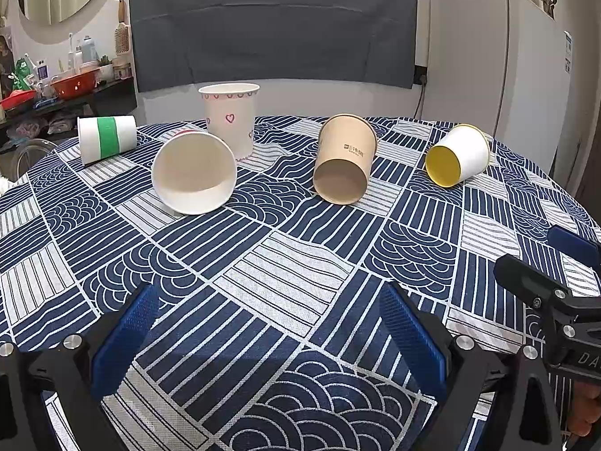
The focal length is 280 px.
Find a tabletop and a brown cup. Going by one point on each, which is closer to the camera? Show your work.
Tabletop: pixel (268, 256), depth: about 19.9 cm
Brown cup: pixel (344, 160), depth: about 22.6 cm
Comparison: 19.9 < 22.6
Answer: tabletop
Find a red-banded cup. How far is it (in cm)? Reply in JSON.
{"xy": [194, 173], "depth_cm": 24.2}
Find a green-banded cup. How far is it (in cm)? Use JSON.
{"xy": [107, 138], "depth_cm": 33.4}
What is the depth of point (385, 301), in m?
0.106
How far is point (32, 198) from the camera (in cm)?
26.8
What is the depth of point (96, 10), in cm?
72.0
